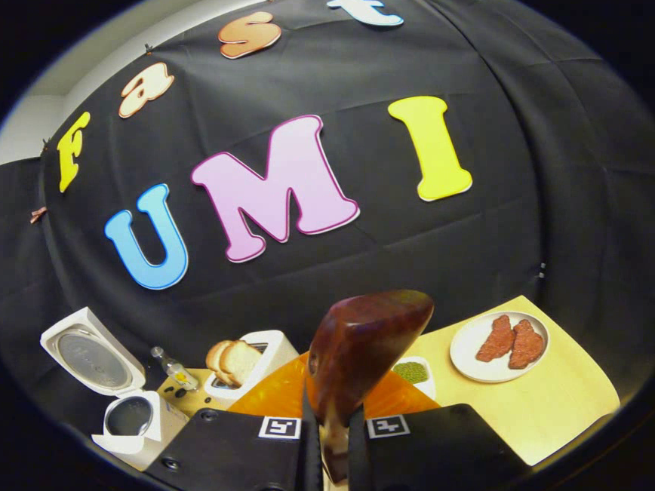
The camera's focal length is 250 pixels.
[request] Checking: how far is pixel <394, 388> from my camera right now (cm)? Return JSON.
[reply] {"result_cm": 8.9}
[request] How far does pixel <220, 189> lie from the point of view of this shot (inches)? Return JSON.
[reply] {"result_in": 21.1}
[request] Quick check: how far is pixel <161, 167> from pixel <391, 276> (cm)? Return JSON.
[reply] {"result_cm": 70.1}
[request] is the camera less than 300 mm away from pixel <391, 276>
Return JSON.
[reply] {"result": false}
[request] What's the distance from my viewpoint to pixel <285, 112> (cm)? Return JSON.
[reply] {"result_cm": 49.0}
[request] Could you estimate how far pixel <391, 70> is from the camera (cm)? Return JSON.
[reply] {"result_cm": 45.3}
